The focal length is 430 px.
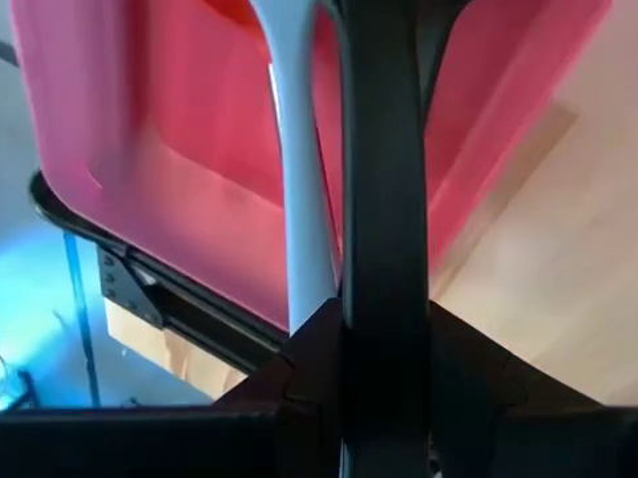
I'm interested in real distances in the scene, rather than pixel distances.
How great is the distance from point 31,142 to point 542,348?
2.104 meters

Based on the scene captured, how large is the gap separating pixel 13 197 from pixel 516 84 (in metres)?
2.484

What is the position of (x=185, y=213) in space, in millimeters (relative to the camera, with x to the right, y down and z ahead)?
(-76, -15, 251)

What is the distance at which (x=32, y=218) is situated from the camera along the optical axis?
215.4 centimetres

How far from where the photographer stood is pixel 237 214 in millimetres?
261

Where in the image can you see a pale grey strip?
[298, 173]

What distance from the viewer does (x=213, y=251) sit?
0.804 ft

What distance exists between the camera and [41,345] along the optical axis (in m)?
3.099

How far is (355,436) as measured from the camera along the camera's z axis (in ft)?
0.269

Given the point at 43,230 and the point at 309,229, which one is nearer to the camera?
the point at 309,229

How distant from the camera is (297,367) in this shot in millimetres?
70

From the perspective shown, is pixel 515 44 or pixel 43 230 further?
pixel 43 230

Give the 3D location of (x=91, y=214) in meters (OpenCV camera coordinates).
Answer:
(-0.119, -0.013, 0.230)

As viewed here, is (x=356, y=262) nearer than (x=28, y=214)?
Yes

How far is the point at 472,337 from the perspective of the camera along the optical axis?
8.1cm

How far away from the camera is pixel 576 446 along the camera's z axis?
0.143 ft

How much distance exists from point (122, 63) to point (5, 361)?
168.35 inches

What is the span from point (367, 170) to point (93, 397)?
12.297 ft
